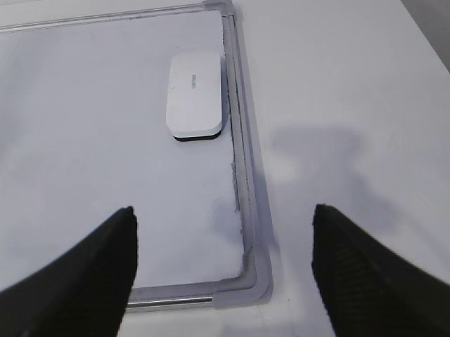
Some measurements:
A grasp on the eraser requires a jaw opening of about 6.4cm.
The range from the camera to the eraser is 39.5cm.
